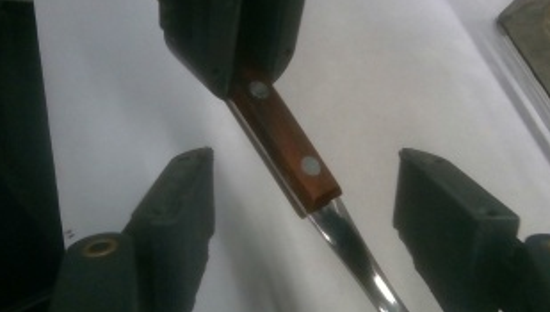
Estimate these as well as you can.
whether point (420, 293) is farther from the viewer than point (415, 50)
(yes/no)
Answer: No.
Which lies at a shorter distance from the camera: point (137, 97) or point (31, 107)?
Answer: point (137, 97)
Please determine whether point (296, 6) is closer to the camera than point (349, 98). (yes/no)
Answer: Yes.
